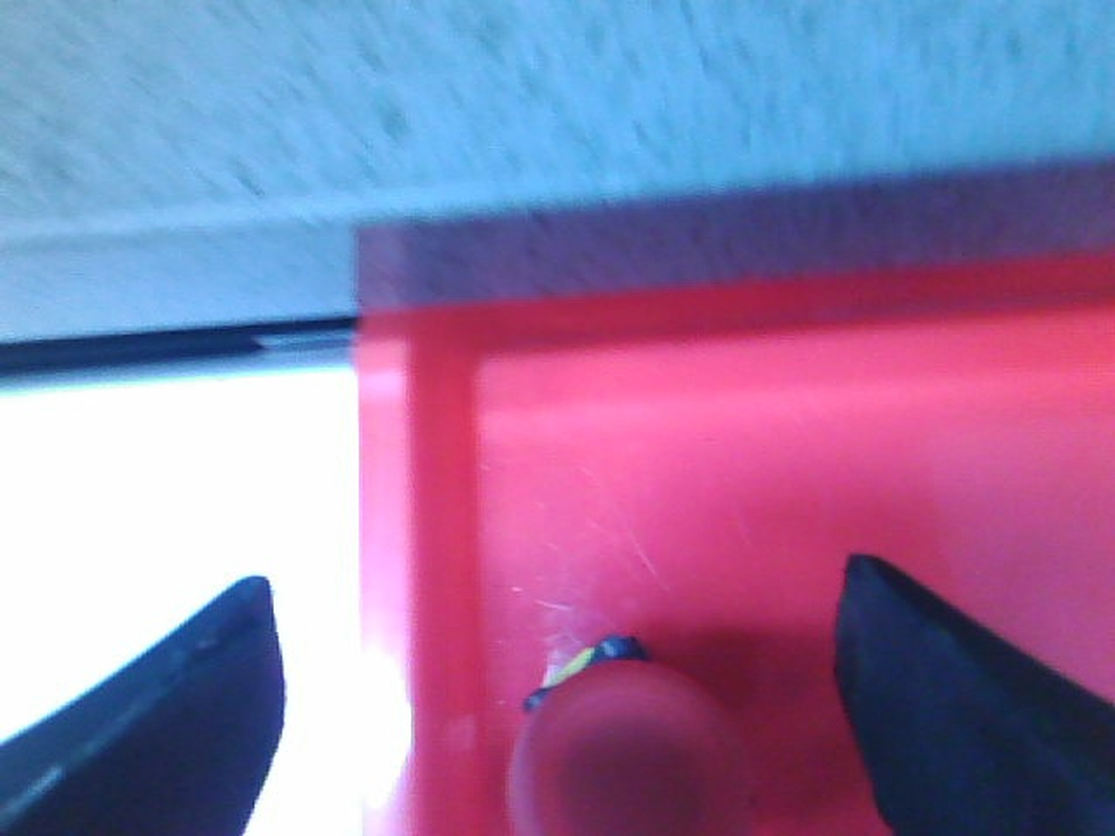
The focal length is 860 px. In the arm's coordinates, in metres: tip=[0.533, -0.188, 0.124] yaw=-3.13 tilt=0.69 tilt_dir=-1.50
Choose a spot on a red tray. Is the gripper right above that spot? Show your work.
Red tray: pixel (664, 465)
Going straight down, the gripper lands at: (594, 659)
Error right in the picture ≈ 0.020 m
Error up in the picture ≈ 0.047 m
Picture right, in the arm's axes = (cos(yaw), sin(yaw)) = (cos(-3.13), sin(-3.13)) = (-1.000, -0.012)
Picture up, in the arm's axes = (-sin(yaw), cos(yaw)) = (0.012, -1.000)
Move = error right × picture right + error up × picture up = 0.020 × (-1.000, -0.012) + 0.047 × (0.012, -1.000) = (-0.019, -0.047) m
Goal = tip + move = (0.533, -0.188) + (-0.019, -0.047) = (0.514, -0.235) m
Length of the move = √((-0.019)² + (-0.047)²) = 0.051 m
Lined up (within 0.02 m)? 0.051 ≥ 0.02, so no
